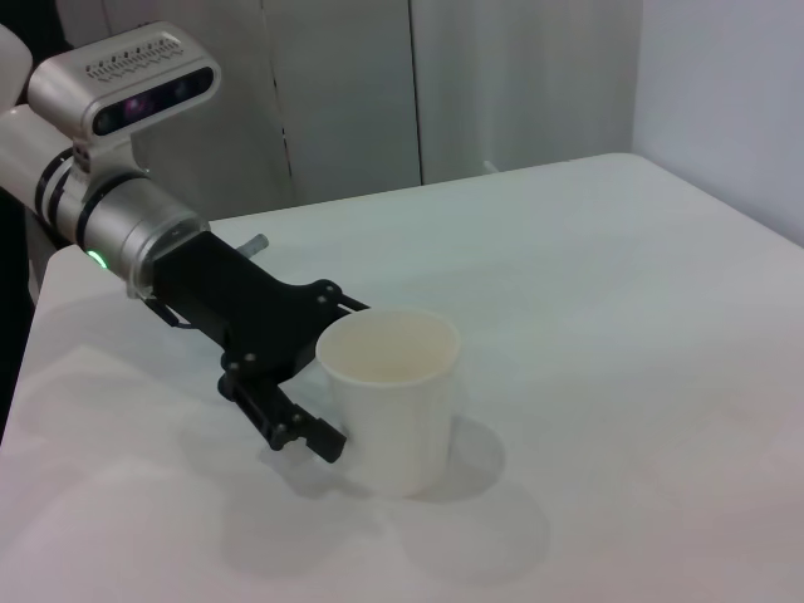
[request] Could you tell me how long the cup is in the real world? [cm] Number only.
[reply] 9.8
[request] Hey, how wide's the cup? [cm] Number only.
[reply] 5.7
